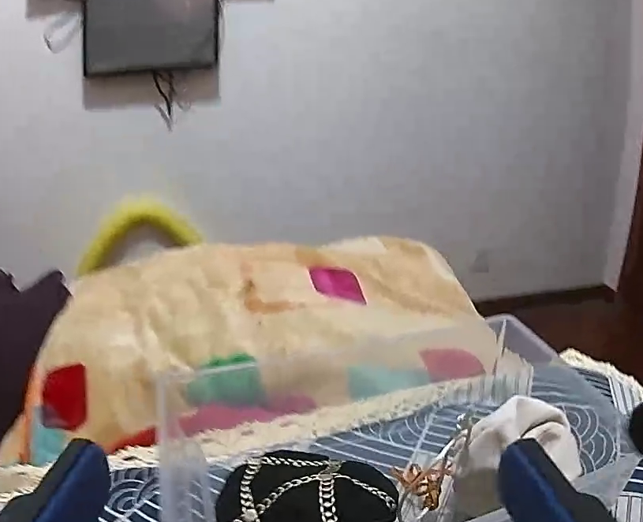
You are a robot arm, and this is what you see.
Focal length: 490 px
The surface at column 379, row 291 is at a depth of 80.5 centimeters.
Measured from the camera, the surface at column 56, row 190 is 131.7 centimeters away.
The surface at column 287, row 226 sits 160.0 centimeters from the camera.
The surface at column 642, row 501 lies at a distance from the surface at column 223, row 210 of about 141.3 centimeters.
Relative to the camera, the surface at column 223, row 210 is deeper than the surface at column 154, row 262 by 72.9 centimeters.
